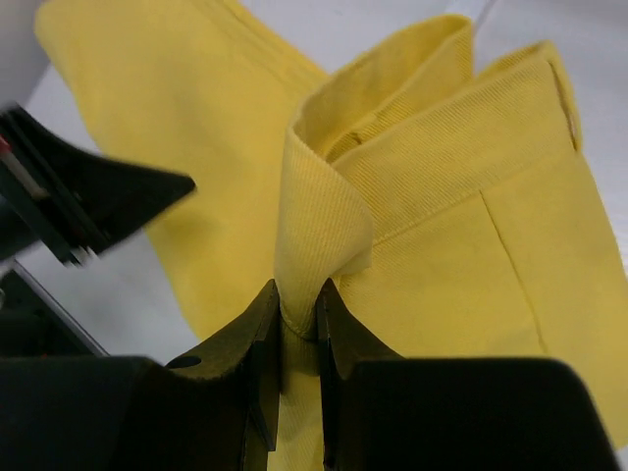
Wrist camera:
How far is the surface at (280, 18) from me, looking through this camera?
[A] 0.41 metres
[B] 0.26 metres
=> A
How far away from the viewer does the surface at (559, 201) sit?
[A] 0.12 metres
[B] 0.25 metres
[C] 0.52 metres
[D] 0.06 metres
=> B
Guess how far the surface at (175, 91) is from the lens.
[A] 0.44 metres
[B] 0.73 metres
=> A
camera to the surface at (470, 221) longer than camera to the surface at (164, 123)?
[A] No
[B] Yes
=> A
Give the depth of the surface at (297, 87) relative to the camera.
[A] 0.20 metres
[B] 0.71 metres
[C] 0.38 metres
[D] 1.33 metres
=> C
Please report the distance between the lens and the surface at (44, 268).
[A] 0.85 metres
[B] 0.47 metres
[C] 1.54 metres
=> B
